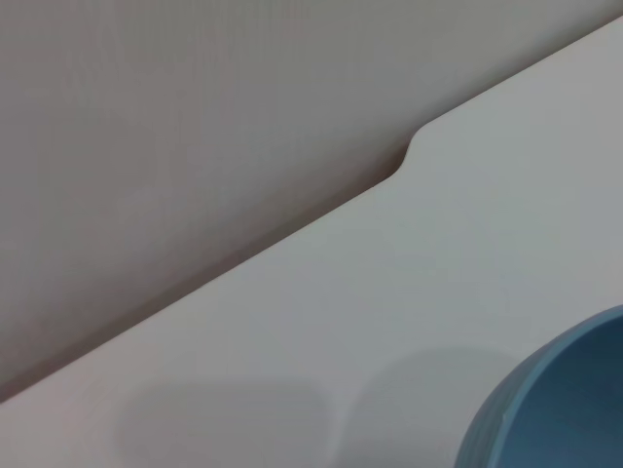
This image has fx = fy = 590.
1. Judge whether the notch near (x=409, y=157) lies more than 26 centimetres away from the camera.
yes
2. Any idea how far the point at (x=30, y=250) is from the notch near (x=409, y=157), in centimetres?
25.8 centimetres or so.
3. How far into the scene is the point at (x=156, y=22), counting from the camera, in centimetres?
Somewhere near 25.5 centimetres.
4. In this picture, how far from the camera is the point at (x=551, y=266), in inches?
Roughly 14.5 inches from the viewpoint.
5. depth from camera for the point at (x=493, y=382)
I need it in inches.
It's about 12.5 inches away.
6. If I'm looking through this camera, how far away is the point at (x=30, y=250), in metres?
It's 0.296 metres away.
